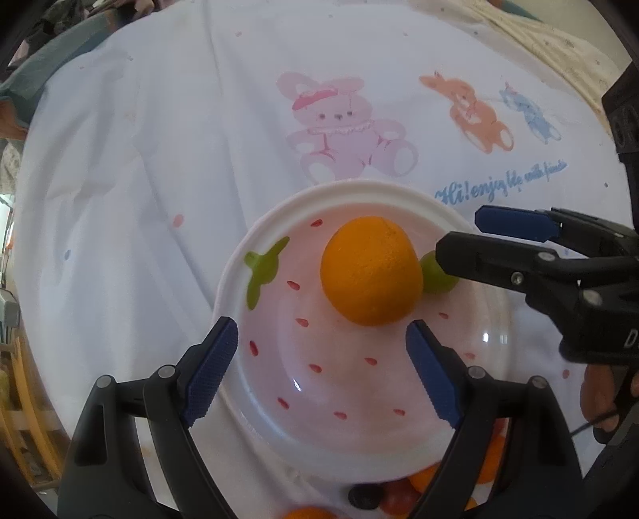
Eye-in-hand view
is the surface at (220,431) further away than 5.2 cm from cam
Write 1 for yes and 0 for no.
=> 1
the depth at the plate at (256,423)?
=> 10.7 cm
How far away does the surface at (452,284) sit from the point where this was shot?
=> 15.1 cm
